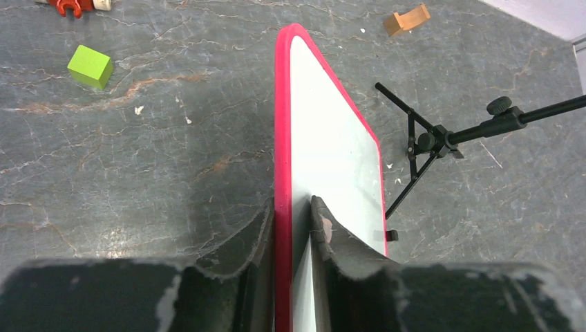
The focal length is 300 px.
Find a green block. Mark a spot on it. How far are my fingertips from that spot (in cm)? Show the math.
Where the fingertips would meet: pixel (293, 204), depth ≈ 14.9 cm
Green block: pixel (90, 66), depth ≈ 26.1 cm
Ahead = object depth − fingertip depth = 26.1 − 14.9 = 11.2 cm
Right of the fingertips ≈ -18.1 cm
Down from the fingertips ≈ -10.8 cm
Total distance = √(ahead² + right² + down²) = √(11.2² + (-18.1)² + (-10.8)²) = 23.9 cm
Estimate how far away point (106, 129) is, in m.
0.279
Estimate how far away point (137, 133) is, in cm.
29.0
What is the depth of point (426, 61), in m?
0.483
